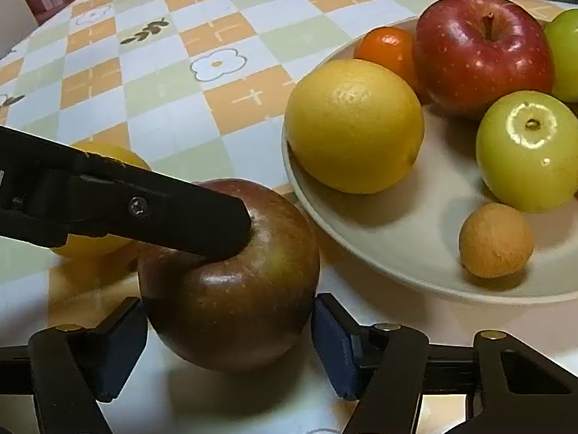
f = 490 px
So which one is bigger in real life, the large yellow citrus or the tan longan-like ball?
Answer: the large yellow citrus
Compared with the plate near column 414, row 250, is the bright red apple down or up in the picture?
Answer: up
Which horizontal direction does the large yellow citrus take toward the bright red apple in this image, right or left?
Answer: right
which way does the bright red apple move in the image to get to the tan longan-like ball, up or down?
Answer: down
